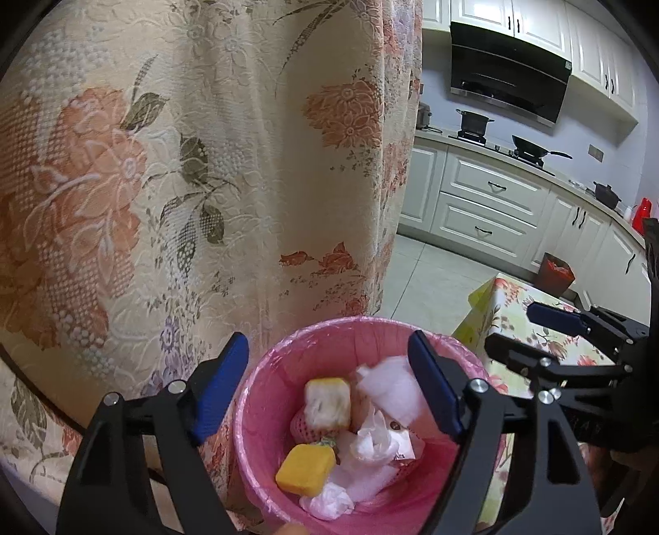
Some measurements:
[INFO] distance from camera to the spot at (209, 367): 0.086 metres
[INFO] the spot at (401, 255) depth estimate: 1.619 metres
[INFO] foreground pick, the spot at (336, 87) vs the spot at (490, 373): the spot at (336, 87)
